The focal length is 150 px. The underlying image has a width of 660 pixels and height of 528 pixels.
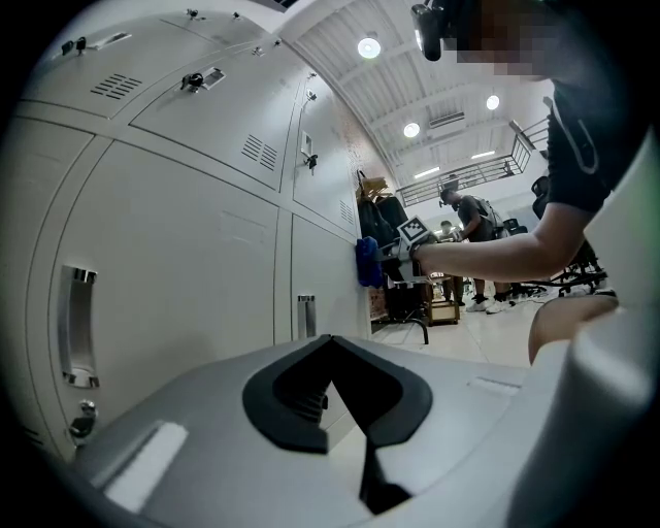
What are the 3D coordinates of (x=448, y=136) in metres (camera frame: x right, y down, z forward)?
(3.547, -3.814, 3.246)

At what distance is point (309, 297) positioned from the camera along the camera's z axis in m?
0.27

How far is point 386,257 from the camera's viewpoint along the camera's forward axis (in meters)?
0.41

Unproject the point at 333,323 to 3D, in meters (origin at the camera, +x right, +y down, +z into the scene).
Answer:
(0.006, 0.123, 0.303)

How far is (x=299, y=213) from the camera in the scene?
0.29m

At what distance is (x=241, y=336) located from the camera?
16.1 cm

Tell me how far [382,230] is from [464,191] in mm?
4979

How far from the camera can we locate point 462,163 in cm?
357.4

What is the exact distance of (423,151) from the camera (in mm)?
3755

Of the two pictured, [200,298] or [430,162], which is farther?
[430,162]

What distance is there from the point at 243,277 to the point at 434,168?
598.8 cm

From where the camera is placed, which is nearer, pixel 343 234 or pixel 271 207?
pixel 271 207

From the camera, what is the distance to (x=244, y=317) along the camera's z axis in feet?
0.56

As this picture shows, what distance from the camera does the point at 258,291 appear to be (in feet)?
0.63

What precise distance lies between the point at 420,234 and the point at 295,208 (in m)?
0.29

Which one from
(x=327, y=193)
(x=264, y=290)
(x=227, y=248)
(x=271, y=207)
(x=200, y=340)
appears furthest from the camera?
(x=327, y=193)

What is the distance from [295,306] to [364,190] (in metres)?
1.47

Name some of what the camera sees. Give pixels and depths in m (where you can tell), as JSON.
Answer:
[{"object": "hall", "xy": [505, 335]}, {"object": "blue cloth", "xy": [369, 262], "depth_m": 0.444}]
